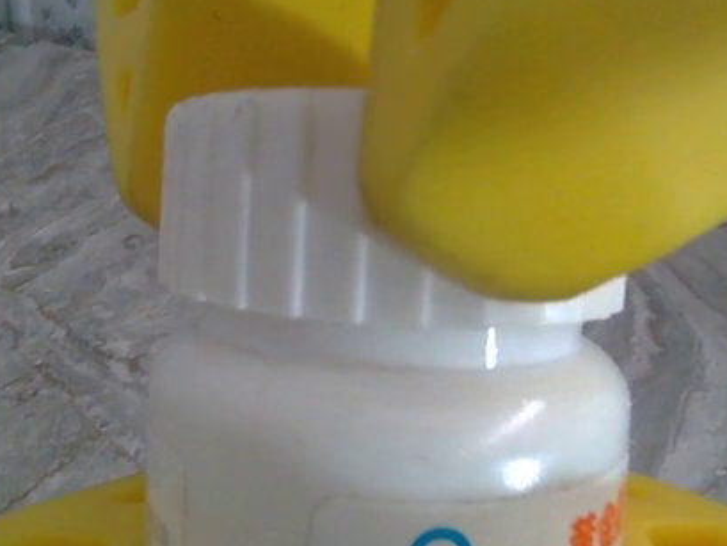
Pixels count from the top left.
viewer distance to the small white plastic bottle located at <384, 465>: 1.9 inches
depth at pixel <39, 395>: 12.8 inches
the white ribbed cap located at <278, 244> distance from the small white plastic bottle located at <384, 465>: 0.6 inches
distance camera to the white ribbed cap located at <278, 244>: 1.9 inches
